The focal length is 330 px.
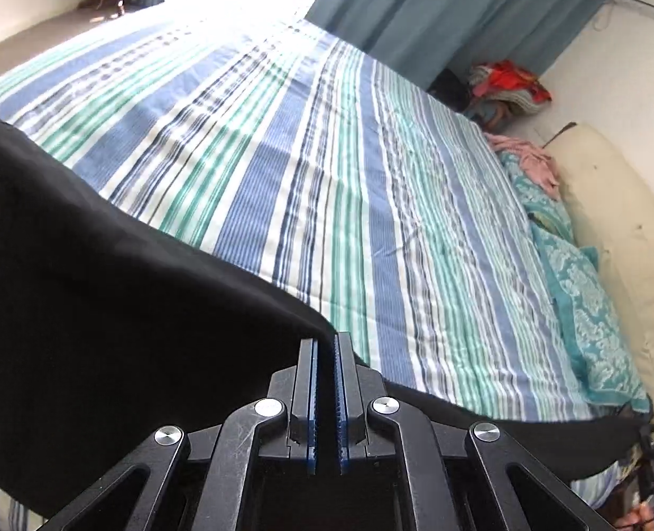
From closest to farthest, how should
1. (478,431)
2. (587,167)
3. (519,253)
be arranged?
1. (478,431)
2. (519,253)
3. (587,167)

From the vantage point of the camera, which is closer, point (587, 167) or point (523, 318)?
point (523, 318)

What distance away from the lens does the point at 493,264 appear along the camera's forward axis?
27.73 inches

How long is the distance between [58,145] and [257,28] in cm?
81.1

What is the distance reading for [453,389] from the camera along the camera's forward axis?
0.391 metres

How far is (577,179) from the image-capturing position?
1197mm

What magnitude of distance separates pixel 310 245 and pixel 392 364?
0.173m

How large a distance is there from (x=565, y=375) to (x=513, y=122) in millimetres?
2088

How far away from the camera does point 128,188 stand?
0.953 ft

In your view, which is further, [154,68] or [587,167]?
[587,167]

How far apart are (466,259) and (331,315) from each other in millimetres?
410

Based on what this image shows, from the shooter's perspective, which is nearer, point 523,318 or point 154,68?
point 154,68

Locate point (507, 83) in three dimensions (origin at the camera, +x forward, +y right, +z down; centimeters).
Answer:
(167.2, 120.0, -119.7)

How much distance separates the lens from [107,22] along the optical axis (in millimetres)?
444

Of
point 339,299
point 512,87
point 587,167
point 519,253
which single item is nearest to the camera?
point 339,299

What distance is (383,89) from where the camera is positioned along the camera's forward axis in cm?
104.6

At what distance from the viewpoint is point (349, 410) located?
0.078 meters

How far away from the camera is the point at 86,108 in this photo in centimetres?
30.8

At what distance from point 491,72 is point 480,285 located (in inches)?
74.28

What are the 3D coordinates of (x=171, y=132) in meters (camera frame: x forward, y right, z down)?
(0.373, -0.207, -0.177)

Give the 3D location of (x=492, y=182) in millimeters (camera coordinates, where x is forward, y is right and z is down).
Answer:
(1102, 631, -315)

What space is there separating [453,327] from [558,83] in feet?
7.676

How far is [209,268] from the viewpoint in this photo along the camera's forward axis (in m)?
0.157
